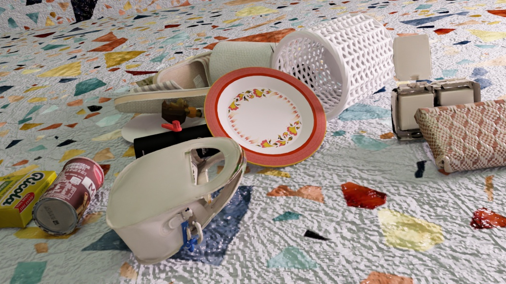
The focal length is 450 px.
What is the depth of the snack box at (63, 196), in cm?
71.4
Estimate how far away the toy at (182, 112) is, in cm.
94.8
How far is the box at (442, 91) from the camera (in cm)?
79.7
